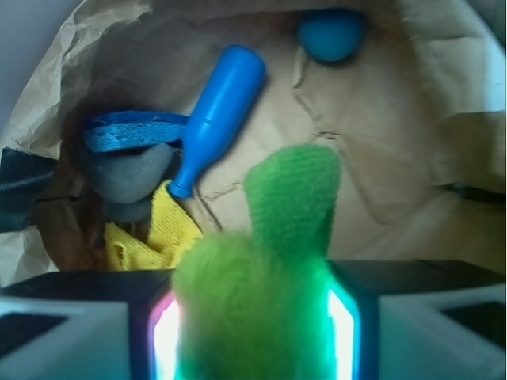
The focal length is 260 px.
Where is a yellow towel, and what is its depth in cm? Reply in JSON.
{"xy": [170, 229], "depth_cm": 18.6}
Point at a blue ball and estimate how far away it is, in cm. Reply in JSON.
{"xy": [330, 33], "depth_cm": 15.7}
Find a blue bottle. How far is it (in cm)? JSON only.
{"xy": [218, 114], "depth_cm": 17.2}
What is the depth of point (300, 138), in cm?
19.0
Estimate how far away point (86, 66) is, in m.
0.115
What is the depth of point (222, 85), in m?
0.169
